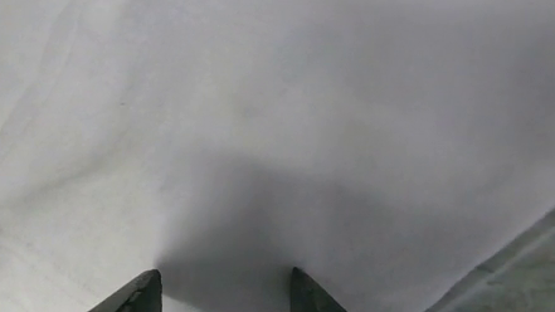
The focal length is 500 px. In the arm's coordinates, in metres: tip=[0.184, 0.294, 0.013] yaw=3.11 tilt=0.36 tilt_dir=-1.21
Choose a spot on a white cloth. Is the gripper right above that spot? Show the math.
White cloth: at (74, 107)
Going straight down, the gripper lands at: (227, 277)
Offset right in the picture ≈ -0.040 m
Offset up in the picture ≈ 0.052 m
Picture right, in the arm's axes = (cos(yaw), sin(yaw)) = (cos(3.11), sin(3.11)) = (-1.000, 0.032)
Picture up, in the arm's axes = (-sin(yaw), cos(yaw)) = (-0.032, -1.000)
Move = offset right * picture right + offset up * picture up = -0.040 * (-1.000, 0.032) + 0.052 * (-0.032, -1.000) = (0.038, -0.053) m
Target = tip + move = (0.184, 0.294) + (0.038, -0.053) = (0.222, 0.241) m
Distance to move = sqrt(0.038^2 + (-0.053)^2) = 0.065 m
Lined up (within 0.02 m)? 0.065 >= 0.02, so no
